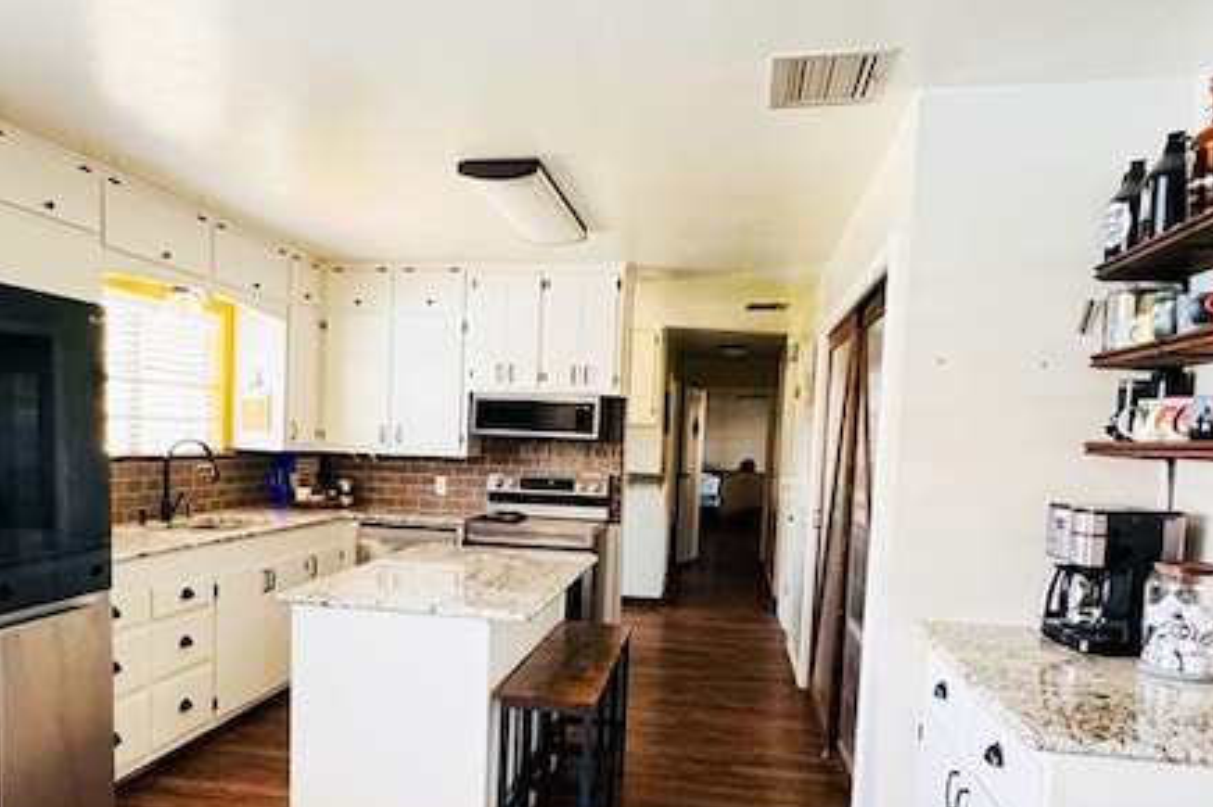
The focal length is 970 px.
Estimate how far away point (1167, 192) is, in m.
2.297
